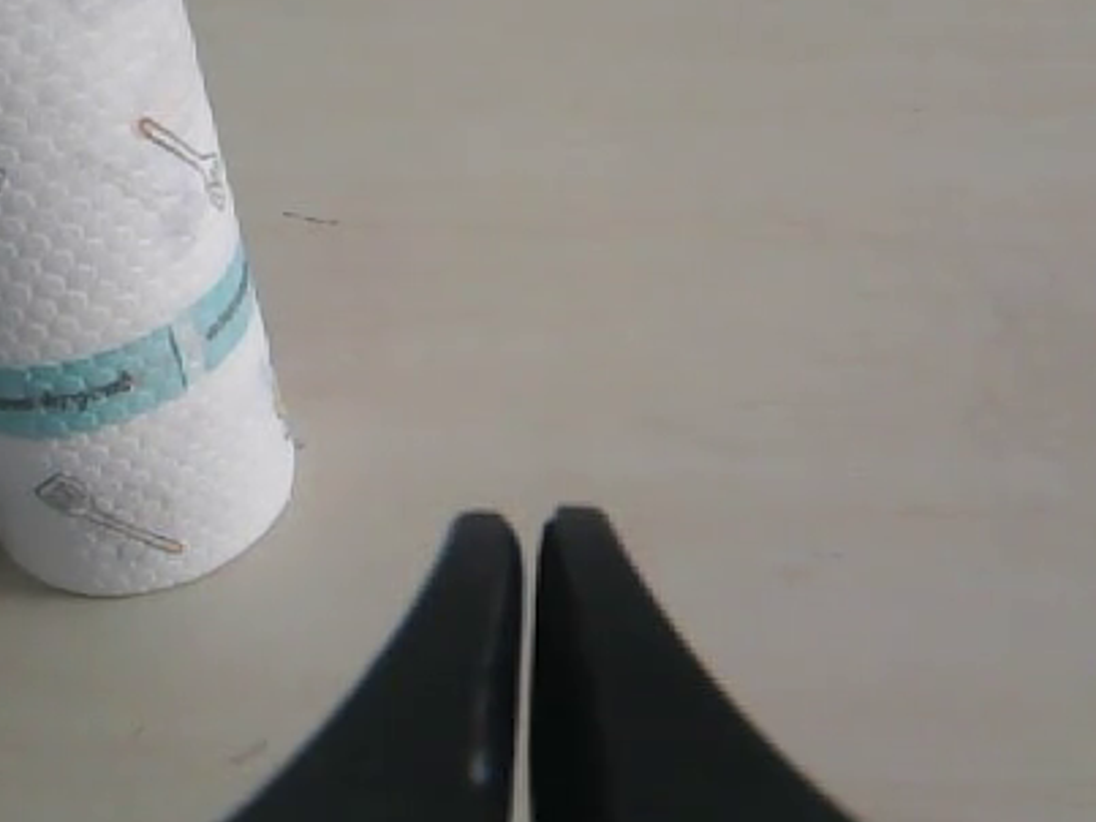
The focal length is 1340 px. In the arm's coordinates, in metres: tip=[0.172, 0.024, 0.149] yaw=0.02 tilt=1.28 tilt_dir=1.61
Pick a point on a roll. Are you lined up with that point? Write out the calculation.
Roll: at (31, 140)
Spot straight below the gripper: below the image
Gap right in the image ≈ -0.102 m
Gap up in the image ≈ 0.151 m
Image right, in the arm's axes = (cos(yaw), sin(yaw)) = (cos(0.02), sin(0.02)) = (1.000, 0.020)
Image up, in the arm's axes = (-sin(yaw), cos(yaw)) = (-0.020, 1.000)
Move = gap right × image right + gap up × image up = -0.102 × (1.000, 0.020) + 0.151 × (-0.020, 1.000) = (-0.105, 0.149) m
Goal = tip + move = (0.172, 0.024) + (-0.105, 0.149) = (0.067, 0.173) m
Length of the move = √((-0.105)² + 0.149²) = 0.182 m
Lined up (within 0.02 m)? 0.182 ≥ 0.02, so no
